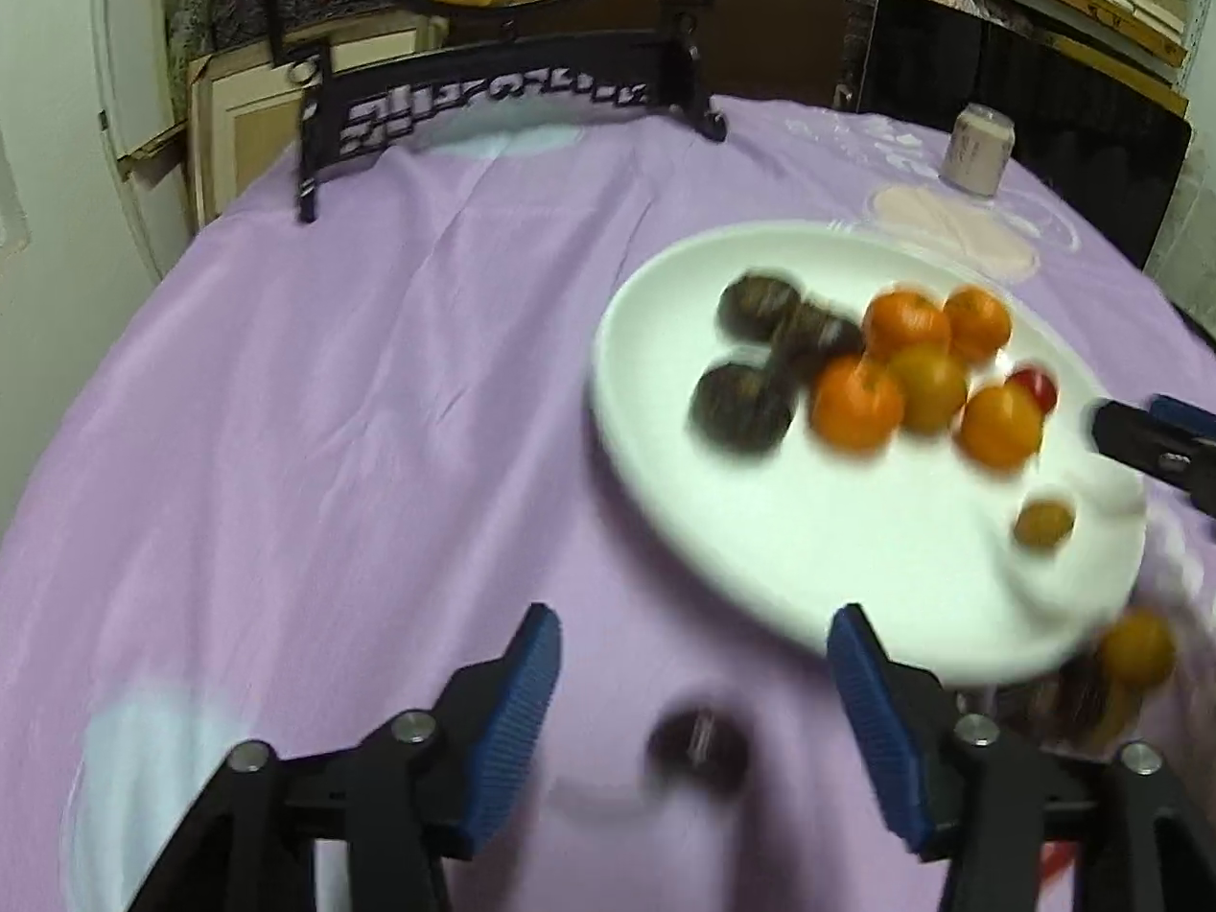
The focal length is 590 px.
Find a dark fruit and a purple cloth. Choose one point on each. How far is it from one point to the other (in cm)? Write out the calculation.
Dark fruit: at (742, 406), depth ≈ 22.1 cm
Purple cloth: at (327, 466), depth ≈ 20.9 cm
Gap in the image plane ≈ 17.0 cm
Depth gap = 22.1 − 20.9 = 1.2 cm
Total distance = √(gap in the image plane² + depth gap²) = √(17.0² + 1.2²) = 17.0 cm
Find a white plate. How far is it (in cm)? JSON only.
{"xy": [801, 531], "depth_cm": 21.2}
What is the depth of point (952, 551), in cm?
21.5
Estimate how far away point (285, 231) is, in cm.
33.7
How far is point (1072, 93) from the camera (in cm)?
94.9
